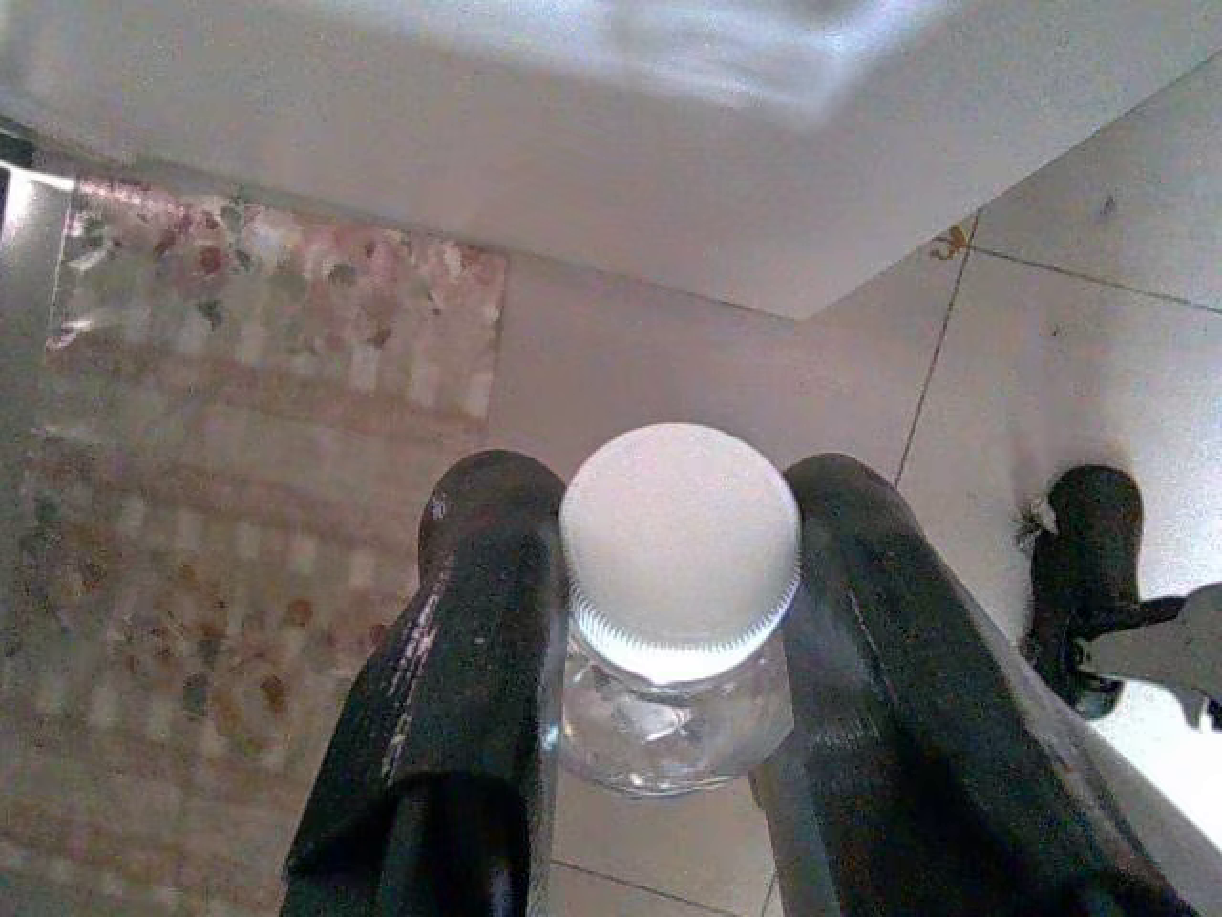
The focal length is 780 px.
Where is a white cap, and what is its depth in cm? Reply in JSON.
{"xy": [680, 526], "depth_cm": 8.6}
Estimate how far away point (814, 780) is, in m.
0.077
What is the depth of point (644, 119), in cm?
23.8
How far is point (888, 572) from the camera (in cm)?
7.1
